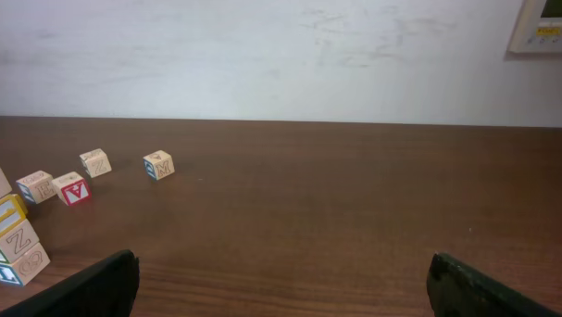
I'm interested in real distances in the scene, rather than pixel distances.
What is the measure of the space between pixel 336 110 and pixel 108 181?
431mm

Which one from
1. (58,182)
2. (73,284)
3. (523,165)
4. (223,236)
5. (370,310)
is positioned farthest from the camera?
(523,165)

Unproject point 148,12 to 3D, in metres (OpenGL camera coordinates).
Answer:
(-0.247, 0.272, -0.555)

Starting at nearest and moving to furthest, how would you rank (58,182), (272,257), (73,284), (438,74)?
(73,284) < (272,257) < (58,182) < (438,74)

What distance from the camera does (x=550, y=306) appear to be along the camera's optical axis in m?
0.264

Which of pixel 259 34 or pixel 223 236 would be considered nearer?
pixel 223 236

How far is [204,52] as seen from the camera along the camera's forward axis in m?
0.583

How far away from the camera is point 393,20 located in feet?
1.713

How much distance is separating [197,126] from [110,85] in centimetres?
21.4

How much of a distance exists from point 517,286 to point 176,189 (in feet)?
1.337

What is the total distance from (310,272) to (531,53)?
561mm

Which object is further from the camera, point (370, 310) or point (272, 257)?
point (272, 257)

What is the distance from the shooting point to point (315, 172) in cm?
46.0

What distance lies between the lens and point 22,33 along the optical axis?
59.9cm

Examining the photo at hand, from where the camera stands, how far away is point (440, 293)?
0.088 meters

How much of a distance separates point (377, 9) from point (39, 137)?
2.238 feet

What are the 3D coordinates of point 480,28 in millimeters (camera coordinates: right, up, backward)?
(346, 226, -514)

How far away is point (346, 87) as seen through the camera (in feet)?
1.942

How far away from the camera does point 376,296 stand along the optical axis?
0.905ft

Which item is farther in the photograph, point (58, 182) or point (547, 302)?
point (58, 182)

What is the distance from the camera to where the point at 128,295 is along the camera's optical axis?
0.295ft

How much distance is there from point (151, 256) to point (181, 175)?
16.1cm

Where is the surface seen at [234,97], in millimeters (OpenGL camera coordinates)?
(-96, 126, -626)
